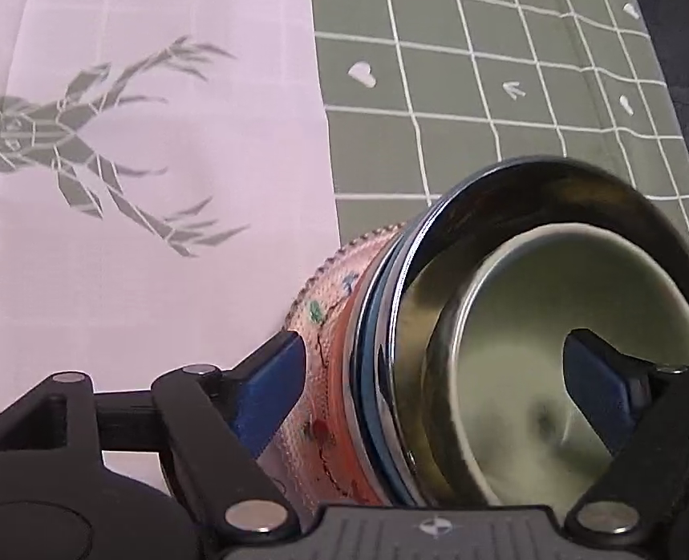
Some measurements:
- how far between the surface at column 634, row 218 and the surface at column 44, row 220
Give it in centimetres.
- 22.9 cm
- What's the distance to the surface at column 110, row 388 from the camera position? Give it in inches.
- 8.9 in
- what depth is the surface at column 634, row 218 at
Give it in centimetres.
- 17.5 cm
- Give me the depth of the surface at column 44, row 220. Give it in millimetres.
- 234 mm
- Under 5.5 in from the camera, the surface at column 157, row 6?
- no
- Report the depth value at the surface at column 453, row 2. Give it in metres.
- 0.350 m
